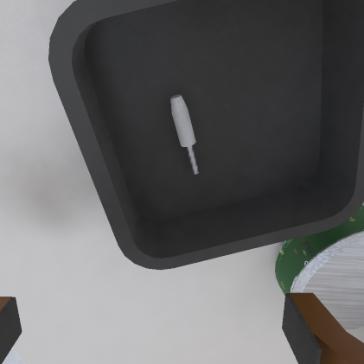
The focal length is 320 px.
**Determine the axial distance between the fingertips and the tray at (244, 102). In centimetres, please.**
Along where the gripper points, the separation between its tips and the tray at (244, 102) is 5.8 cm.

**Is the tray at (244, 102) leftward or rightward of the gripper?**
To reach the tray at (244, 102), the hand has to go right.

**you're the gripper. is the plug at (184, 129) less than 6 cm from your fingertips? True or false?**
false

